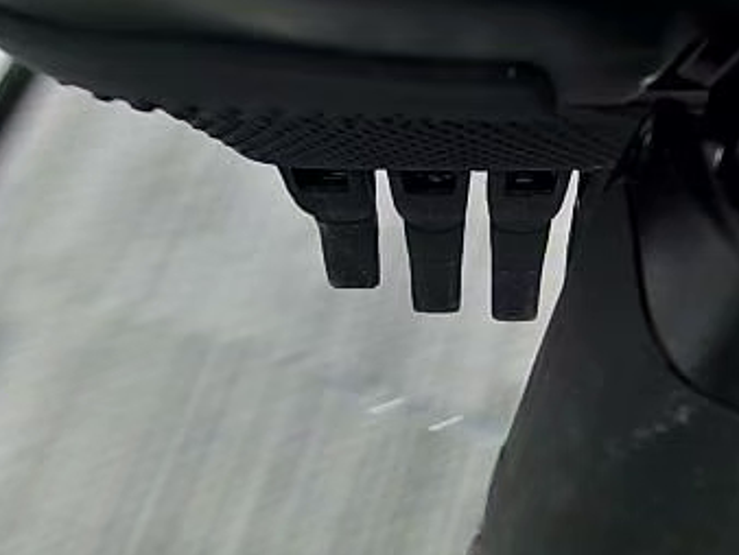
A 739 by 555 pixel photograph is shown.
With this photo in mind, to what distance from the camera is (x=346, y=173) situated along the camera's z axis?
0.371ft

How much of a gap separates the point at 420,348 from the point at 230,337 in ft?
0.524

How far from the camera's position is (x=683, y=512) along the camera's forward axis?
0.200ft

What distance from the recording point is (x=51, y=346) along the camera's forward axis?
601 mm

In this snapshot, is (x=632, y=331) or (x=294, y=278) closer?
(x=632, y=331)

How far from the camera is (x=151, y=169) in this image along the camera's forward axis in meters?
0.635

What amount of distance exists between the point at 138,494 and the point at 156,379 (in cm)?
9.1

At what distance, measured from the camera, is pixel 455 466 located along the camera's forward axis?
55.1cm

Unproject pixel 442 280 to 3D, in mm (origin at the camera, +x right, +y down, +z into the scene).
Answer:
(19, 1, 176)

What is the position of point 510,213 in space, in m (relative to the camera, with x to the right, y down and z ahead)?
(0.028, -0.013, 0.132)

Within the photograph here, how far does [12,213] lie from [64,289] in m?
0.083

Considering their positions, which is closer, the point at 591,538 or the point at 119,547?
the point at 591,538

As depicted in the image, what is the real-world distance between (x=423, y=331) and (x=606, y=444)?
20.37 inches

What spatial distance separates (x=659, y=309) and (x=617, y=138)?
2.4 centimetres

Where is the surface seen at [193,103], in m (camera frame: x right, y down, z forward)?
(-0.016, -0.016, 0.067)

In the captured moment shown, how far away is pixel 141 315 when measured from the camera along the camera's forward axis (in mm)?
603

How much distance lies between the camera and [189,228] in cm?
61.9

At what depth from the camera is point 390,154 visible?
0.085 meters

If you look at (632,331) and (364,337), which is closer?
(632,331)

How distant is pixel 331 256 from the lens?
16.6cm

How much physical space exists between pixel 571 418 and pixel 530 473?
0.012 metres
